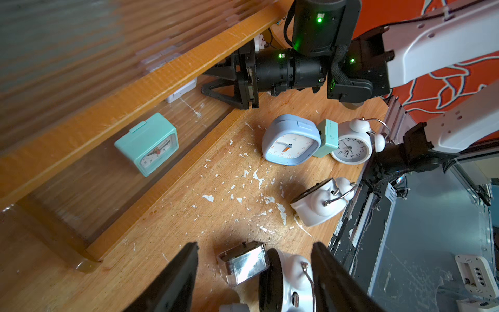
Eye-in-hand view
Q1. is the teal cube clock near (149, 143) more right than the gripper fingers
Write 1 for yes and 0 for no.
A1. 0

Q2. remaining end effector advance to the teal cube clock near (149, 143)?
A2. Roughly 118 millimetres ahead of the tips.

